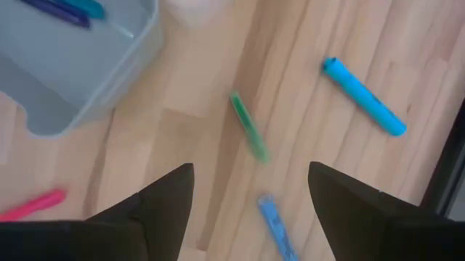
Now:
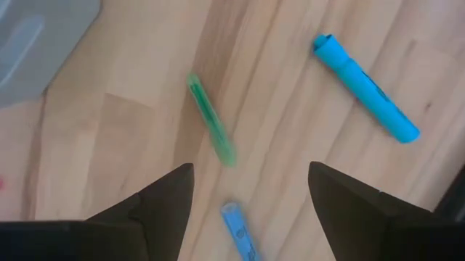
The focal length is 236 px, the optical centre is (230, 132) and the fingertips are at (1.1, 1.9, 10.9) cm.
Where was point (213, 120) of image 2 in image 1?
[250, 126]
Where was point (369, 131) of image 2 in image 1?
[368, 129]
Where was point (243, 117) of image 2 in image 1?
[272, 123]
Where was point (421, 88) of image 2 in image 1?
[403, 94]
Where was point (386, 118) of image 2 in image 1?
[380, 117]
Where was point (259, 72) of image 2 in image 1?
[284, 87]
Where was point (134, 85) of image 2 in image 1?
[186, 101]
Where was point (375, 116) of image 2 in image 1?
[372, 116]
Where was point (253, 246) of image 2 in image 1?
[286, 232]
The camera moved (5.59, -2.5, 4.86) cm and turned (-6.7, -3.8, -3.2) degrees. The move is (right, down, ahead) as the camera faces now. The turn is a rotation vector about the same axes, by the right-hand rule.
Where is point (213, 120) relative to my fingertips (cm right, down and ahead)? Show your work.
In image 1: (250, 126)
Lens distortion: small
Corrected for the turn = (250, 126) rotated by (6.7, 3.8, 3.2) degrees = (267, 100)
Parallax in x = 267 − 213 = 54 px
Pixels from centre = 267 − 230 = 37 px
Depth = (focal length × move right − pixels from centre × move ahead) / parallax = (236 × 5.59 − 37 × 4.86) / 54 = (1319.24 − 179.82) / 54 = 1139.42 / 54 = 21.1 cm
Right of the camera = (x − centre x) × depth / focal length = (213 − 230) × 21.1 / 236 = -1.5 cm
Down from the camera = (y − centre y) × depth / focal length = (120 − 132) × 21.1 / 236 = -1.1 cm
From the fingertips = (right, down, depth) − fingertips = (-1.5, -1.1, 21.1) − (1.1, 1.9, 10.9) = (-2.6, -3.0, 10.2) cm
If I closed now, would that point be between the fingertips? no
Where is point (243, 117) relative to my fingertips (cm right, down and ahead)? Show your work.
In image 1: (272, 123)
Lens distortion: small
Corrected for the turn = (272, 123) rotated by (6.7, 3.8, 3.2) degrees = (290, 98)
Parallax in x = 290 − 243 = 47 px
Pixels from centre = 290 − 230 = 60 px
Depth = (focal length × move right − pixels from centre × move ahead) / parallax = (236 × 5.59 − 60 × 4.86) / 47 = (1319.24 − 291.6) / 47 = 1027.64 / 47 = 21.9 cm
Right of the camera = (x − centre x) × depth / focal length = (243 − 230) × 21.9 / 236 = 1.2 cm
Down from the camera = (y − centre y) × depth / focal length = (117 − 132) × 21.9 / 236 = -1.4 cm
From the fingertips = (right, down, depth) − fingertips = (1.2, -1.4, 21.9) − (1.1, 1.9, 10.9) = (0.1, -3.3, 11.0) cm
If I closed now, would that point be between the fingertips? no
